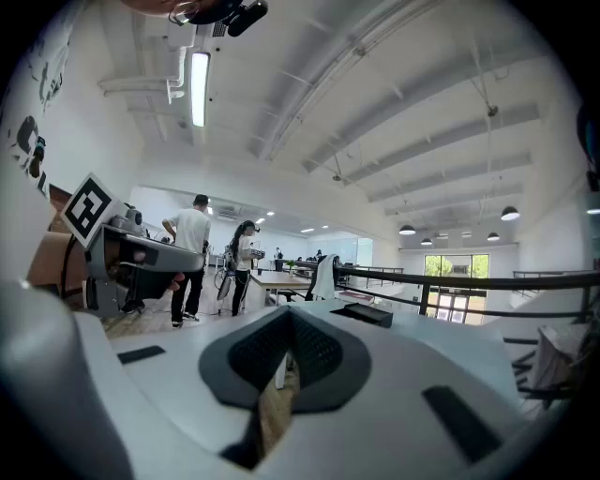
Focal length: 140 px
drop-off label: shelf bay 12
Operator: camera to the point at (317, 306) distance pls
[m] Answer in JSON.
Robot: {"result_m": 1.00}
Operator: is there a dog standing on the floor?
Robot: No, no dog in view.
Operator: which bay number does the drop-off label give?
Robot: The drop-off label says bay 12.
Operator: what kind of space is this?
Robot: It's a big indoor workspace with white walls, a high ceiling and a railing along one side.
Operator: Please tell me the depth of the spot seen at (367, 316) as seen from the camera. [m] Answer in JSON.
Robot: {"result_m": 0.64}
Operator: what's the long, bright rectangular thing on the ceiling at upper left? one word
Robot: Light
